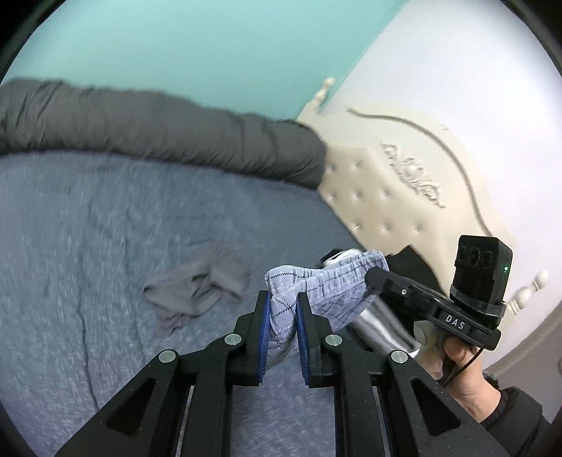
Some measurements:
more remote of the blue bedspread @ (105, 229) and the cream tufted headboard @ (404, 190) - The cream tufted headboard.
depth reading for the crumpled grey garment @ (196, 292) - 15.3 inches.
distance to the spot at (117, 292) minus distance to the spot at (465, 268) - 6.5 inches.
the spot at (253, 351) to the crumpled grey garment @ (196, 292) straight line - 14.1 inches.
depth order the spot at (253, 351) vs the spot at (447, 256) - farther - The spot at (447, 256).
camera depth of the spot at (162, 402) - 1.6 inches.
